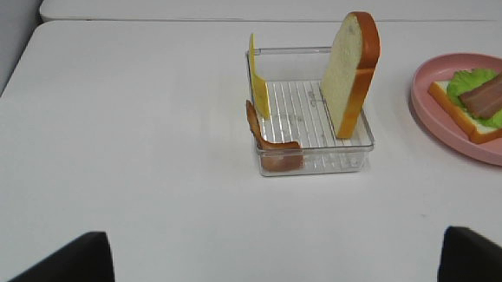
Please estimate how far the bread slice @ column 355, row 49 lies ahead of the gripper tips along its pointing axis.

Approx. 15.1 inches.

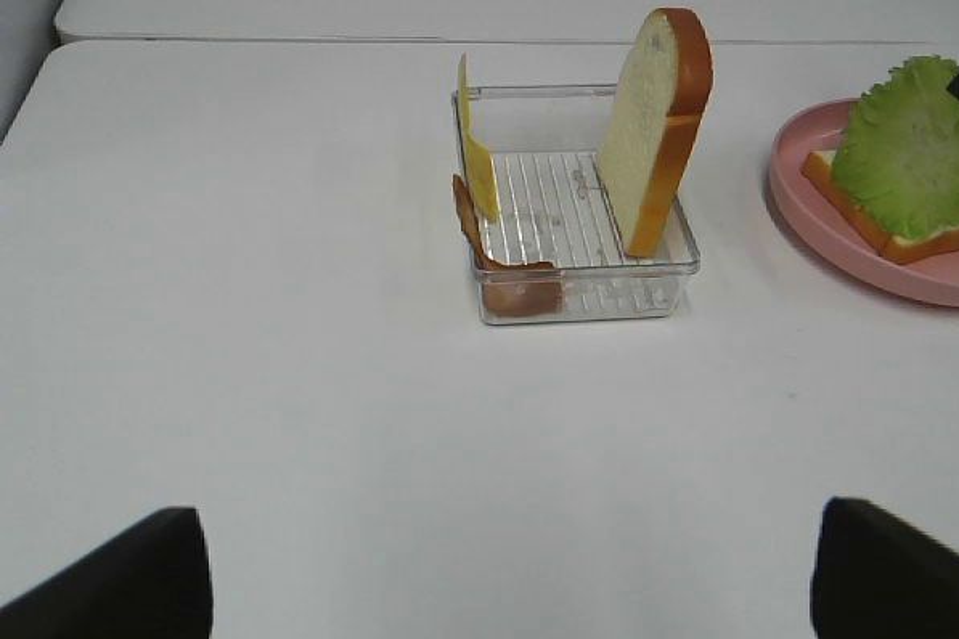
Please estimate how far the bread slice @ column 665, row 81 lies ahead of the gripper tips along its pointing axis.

Approx. 14.9 inches.

